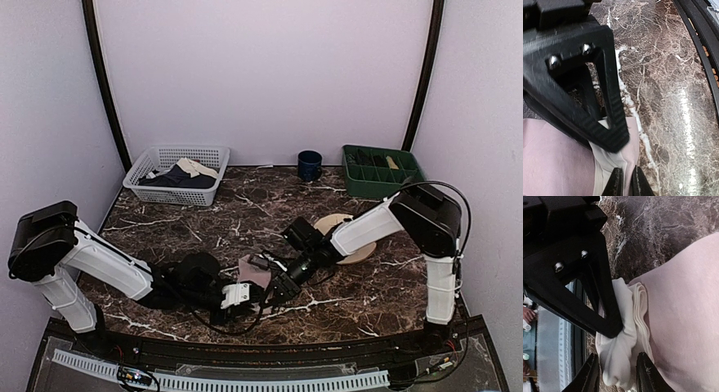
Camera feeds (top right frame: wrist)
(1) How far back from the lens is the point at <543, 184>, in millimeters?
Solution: I'd estimate 109 mm.
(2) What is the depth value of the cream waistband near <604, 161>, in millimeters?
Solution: I'd say 101 mm.
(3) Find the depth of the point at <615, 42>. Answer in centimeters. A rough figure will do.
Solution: I'd estimate 17 cm.
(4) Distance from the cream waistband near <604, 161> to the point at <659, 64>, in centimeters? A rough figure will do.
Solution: Close to 11 cm.
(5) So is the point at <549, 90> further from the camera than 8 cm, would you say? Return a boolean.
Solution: false
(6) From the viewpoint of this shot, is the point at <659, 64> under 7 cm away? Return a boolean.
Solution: false
